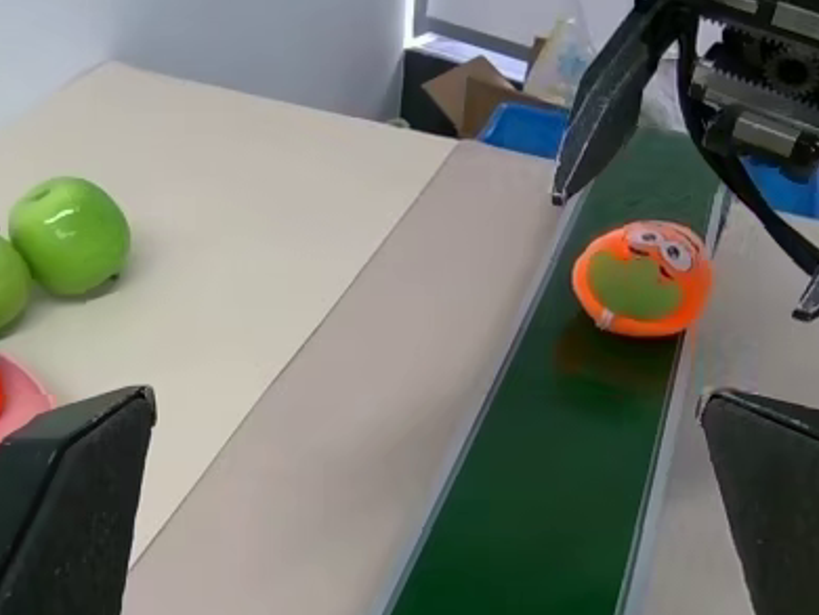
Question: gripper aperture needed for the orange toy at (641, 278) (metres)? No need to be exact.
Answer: About 0.07 m across.

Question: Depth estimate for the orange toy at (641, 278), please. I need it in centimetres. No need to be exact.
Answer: The camera is 40 cm from the orange toy at (641, 278).

